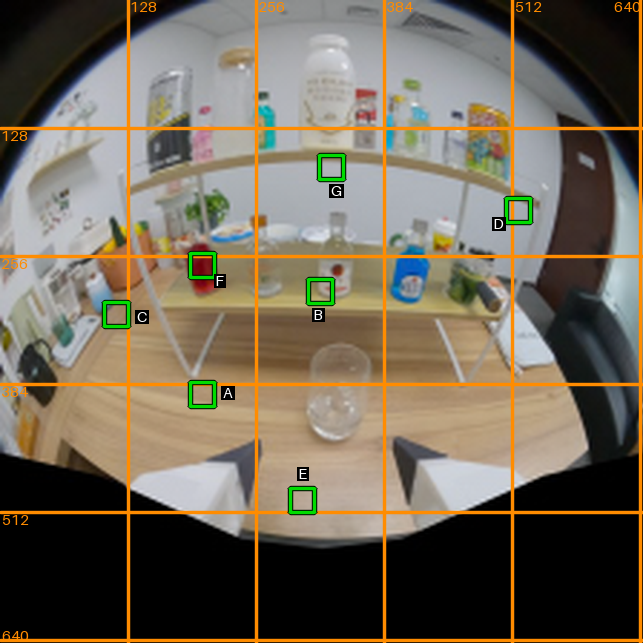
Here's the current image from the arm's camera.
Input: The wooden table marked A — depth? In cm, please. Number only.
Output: 36.9
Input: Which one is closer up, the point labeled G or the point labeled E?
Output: point labeled E
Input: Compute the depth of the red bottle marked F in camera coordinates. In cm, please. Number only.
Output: 27.8
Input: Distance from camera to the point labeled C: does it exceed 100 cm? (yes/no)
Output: no
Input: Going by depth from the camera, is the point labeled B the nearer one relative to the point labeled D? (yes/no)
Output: yes
